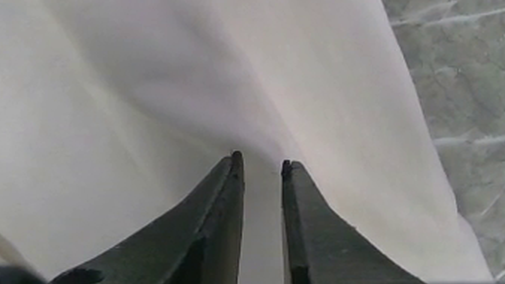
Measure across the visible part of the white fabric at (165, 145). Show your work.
Physical span ≈ 12.5 cm
Edges: (1, 236), (387, 23)
Apparent span = √((387 − 1)² + (236 − 23)²) = 441 px
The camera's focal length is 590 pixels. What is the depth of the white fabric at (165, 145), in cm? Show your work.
Depth = focal length × physical span ÷ apparent span = 590 × 12.5 ÷ 441 = 16.7 cm
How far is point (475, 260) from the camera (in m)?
0.213
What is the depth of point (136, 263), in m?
0.081
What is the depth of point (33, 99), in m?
0.152
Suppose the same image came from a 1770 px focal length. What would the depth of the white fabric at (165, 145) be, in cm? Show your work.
Depth = focal length × physical span ÷ apparent span = 1770 × 12.5 ÷ 441 = 50.2 cm
